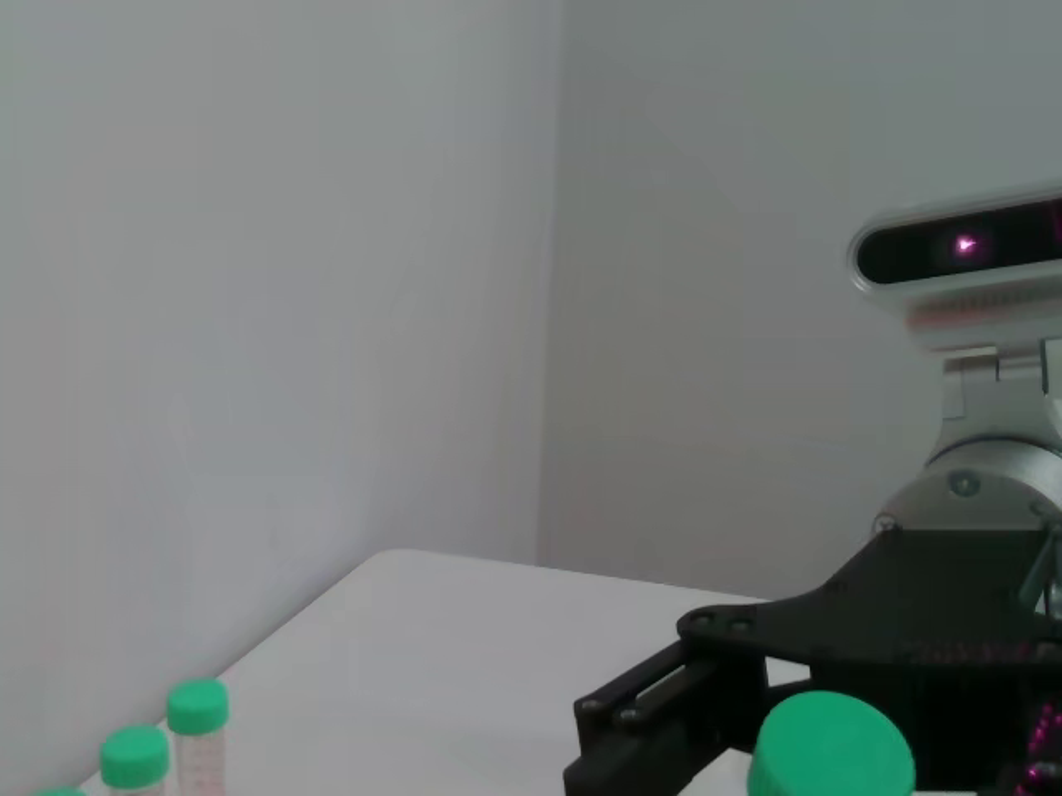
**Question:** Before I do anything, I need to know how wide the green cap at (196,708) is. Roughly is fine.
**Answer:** 0.02 m

